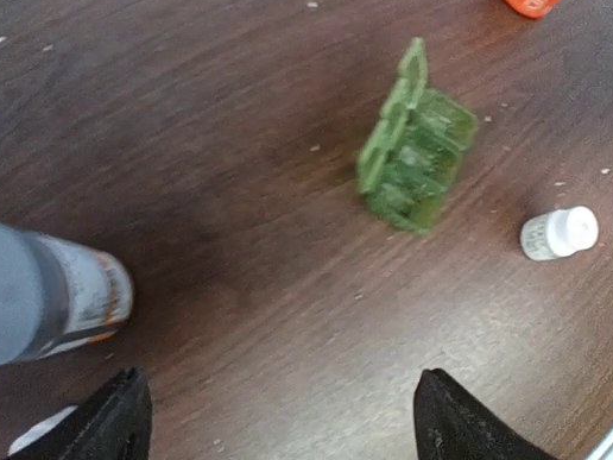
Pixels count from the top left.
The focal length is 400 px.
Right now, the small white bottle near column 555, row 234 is 20.0 centimeters from the gripper tips.
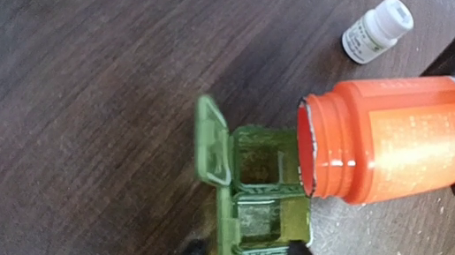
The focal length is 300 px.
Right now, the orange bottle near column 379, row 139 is 6.1 centimeters from the gripper tips.
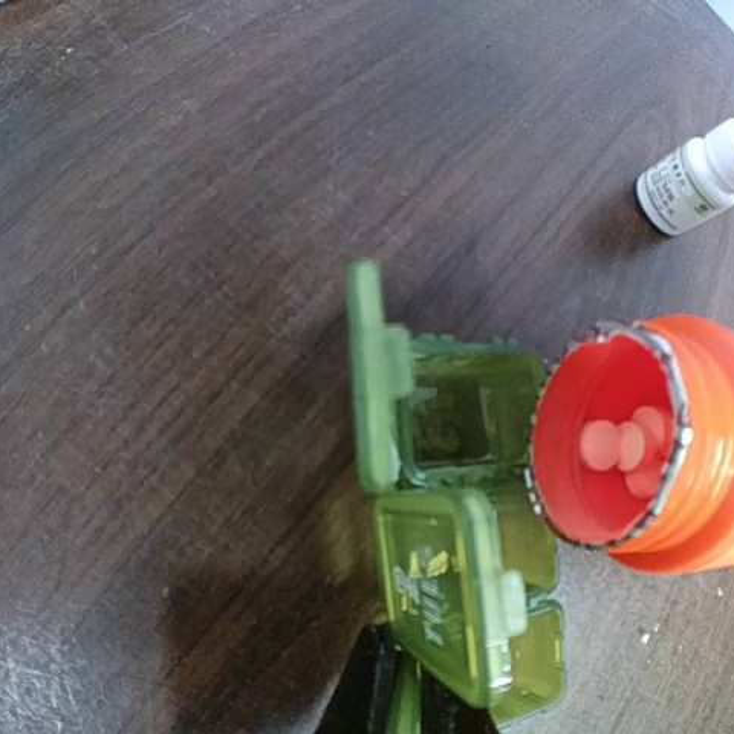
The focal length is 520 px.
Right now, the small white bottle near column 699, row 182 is 17.4 centimeters from the gripper tips.
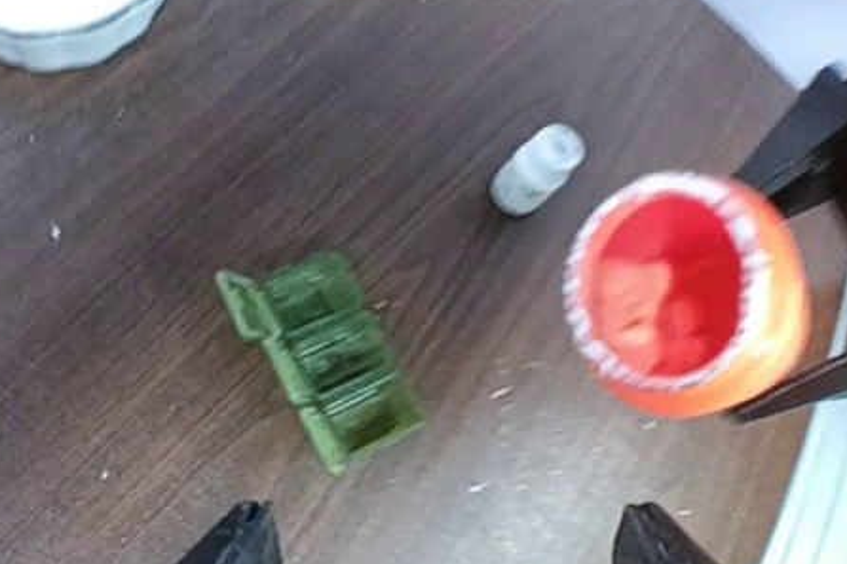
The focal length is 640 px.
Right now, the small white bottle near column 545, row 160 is 24.1 centimeters from the gripper tips.
